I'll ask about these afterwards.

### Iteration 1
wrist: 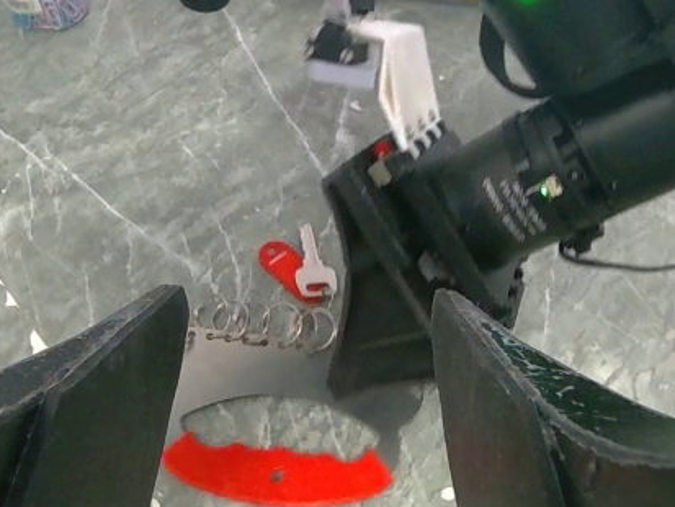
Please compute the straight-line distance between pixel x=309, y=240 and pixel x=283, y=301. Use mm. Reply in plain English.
Best guess: 45 millimeters.
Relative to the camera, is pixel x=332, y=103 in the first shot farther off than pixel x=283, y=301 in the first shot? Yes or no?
yes

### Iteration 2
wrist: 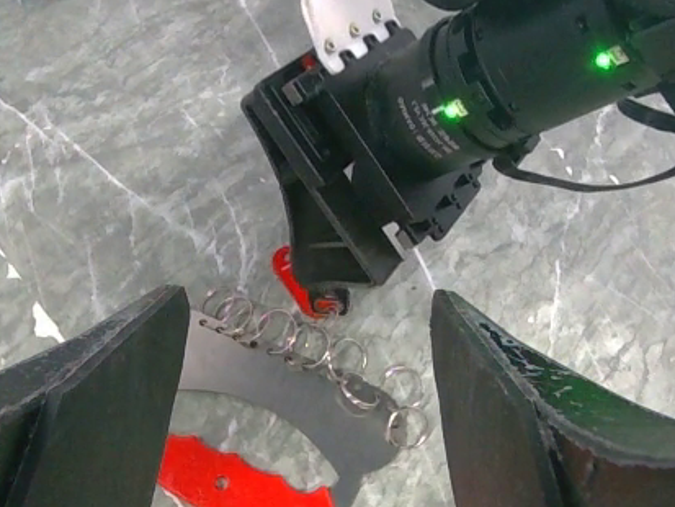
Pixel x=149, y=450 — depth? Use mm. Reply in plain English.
124 millimeters, roughly.
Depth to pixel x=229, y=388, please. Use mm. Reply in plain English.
Close to 337 millimeters.
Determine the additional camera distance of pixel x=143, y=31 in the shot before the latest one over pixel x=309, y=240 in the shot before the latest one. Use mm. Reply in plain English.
Pixel x=143, y=31 in the shot before the latest one is 70 millimeters farther back.
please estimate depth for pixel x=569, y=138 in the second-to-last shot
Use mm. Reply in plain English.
It's about 241 millimeters away.
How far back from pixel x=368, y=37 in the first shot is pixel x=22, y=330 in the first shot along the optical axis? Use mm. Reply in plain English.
About 86 millimeters further away.
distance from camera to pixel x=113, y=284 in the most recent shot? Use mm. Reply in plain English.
Pixel x=113, y=284 in the most recent shot sits about 354 millimeters away.
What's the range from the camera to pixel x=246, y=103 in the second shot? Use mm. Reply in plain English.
262 millimeters, roughly.
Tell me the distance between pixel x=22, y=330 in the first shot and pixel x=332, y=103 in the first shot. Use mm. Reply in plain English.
My estimate is 252 millimeters.
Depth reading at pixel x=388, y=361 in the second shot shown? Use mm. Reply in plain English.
The depth is 354 millimeters.
